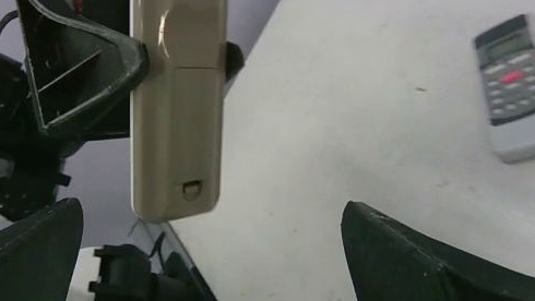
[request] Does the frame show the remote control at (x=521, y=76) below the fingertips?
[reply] No.
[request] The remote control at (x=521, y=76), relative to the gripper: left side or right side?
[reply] Hmm, right.
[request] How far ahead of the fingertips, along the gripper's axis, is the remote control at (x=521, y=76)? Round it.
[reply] Still 19cm.
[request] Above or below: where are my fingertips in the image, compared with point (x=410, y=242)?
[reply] The fingertips appear above point (x=410, y=242) in the image.
